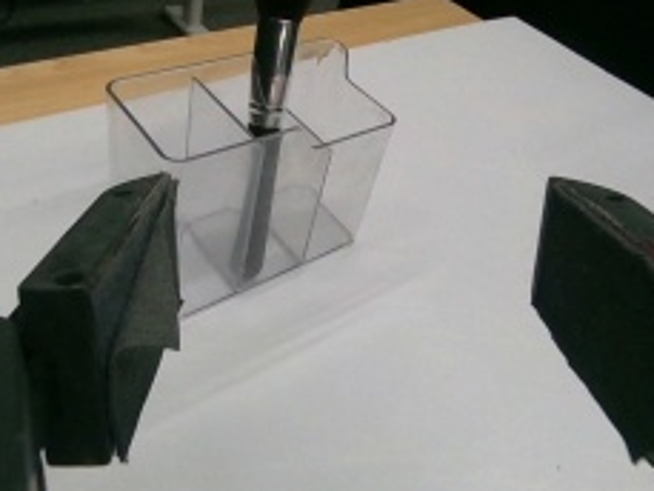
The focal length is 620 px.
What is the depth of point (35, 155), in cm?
37.2
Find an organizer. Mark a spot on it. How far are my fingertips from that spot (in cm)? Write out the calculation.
Where the fingertips would meet: at (354, 227), depth ≈ 11.2 cm
Organizer: at (178, 109), depth ≈ 29.1 cm
Forward = object depth − fingertip depth = 29.1 − 11.2 = 17.9 cm
Right of the fingertips ≈ -6.5 cm
Down from the fingertips ≈ -4.5 cm
Total distance = √(forward² + right² + down²) = √(17.9² + (-6.5)² + (-4.5)²) = 19.6 cm
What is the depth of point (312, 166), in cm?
28.5
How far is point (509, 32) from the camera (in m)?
0.634
